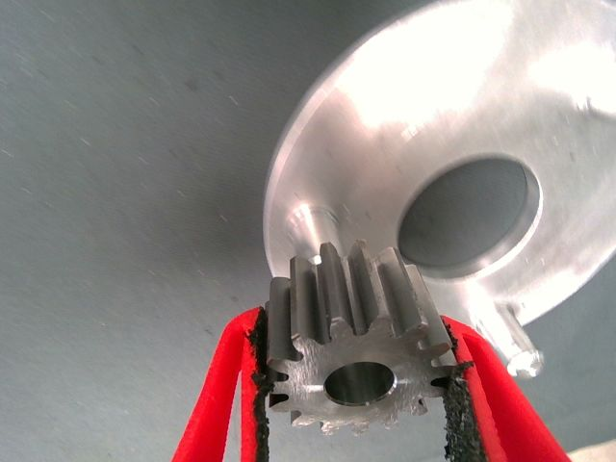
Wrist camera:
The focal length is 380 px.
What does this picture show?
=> A close-up of a toothed metal part gripped between two red and black fingers, above a round silver plate with pegs on a dark surface.
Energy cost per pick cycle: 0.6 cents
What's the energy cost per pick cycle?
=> 0.6 cents
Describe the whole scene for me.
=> A gripper with red and black fingers is holding a small metal gear with a round hole through its center. Behind it, a shiny silver disc with a large central hole and a couple of protruding pegs sits on a dark grey surface. Bright light reflects off the upper part of the disc.
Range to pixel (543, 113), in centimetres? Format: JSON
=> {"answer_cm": 11}
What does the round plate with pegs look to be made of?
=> Shiny silver metal
